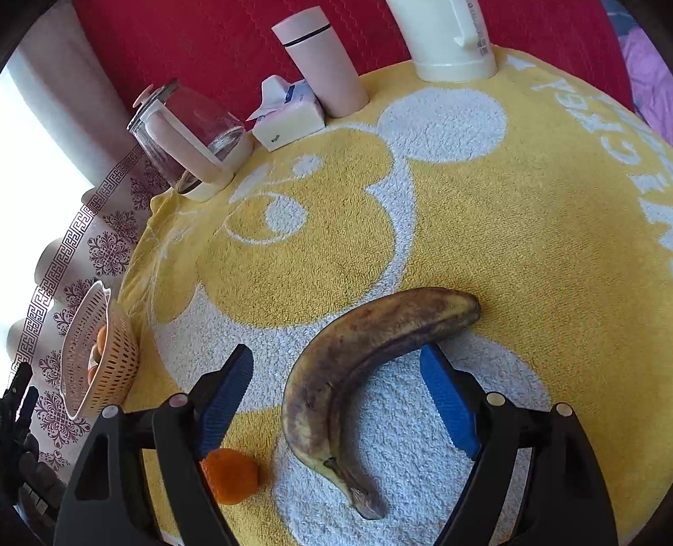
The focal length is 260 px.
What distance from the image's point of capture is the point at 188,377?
0.622 feet

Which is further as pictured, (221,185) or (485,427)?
(221,185)

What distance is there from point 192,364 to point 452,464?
209 mm

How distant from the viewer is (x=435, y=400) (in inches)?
3.67

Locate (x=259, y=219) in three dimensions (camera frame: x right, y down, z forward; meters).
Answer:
(-0.076, -0.053, 0.248)

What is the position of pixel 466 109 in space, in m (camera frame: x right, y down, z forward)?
(0.131, -0.164, 0.202)

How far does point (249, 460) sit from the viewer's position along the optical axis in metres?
0.122

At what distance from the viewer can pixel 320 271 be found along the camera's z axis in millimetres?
183

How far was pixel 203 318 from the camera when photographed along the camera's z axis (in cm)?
21.9

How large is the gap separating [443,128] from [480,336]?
0.189 m

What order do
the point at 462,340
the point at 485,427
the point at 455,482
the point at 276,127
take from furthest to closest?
the point at 276,127 → the point at 462,340 → the point at 455,482 → the point at 485,427

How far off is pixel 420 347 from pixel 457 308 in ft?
0.082

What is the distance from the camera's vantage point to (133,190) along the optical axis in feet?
1.940

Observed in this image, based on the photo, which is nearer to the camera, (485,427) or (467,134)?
(485,427)

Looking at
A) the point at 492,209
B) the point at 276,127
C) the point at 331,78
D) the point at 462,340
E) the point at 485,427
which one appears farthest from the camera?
the point at 276,127

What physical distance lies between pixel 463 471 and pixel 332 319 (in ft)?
0.380

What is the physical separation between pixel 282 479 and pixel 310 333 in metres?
0.095

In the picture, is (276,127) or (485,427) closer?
(485,427)

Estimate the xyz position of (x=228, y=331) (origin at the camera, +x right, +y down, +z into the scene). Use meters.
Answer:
(-0.087, 0.047, 0.196)

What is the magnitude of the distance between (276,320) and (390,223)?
0.104m

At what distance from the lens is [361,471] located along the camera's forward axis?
104mm

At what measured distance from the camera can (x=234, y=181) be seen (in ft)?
1.126

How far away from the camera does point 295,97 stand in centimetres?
29.5
